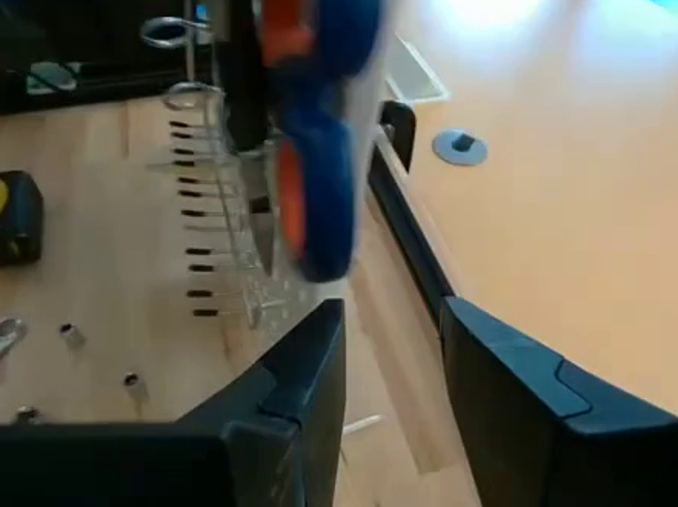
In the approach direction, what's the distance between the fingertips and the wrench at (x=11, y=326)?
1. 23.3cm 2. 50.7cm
1.
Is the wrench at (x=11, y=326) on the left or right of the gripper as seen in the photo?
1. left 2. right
1.
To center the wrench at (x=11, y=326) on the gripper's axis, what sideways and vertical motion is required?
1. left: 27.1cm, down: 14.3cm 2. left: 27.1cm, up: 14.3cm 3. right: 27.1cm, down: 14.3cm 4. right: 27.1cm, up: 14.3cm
1.
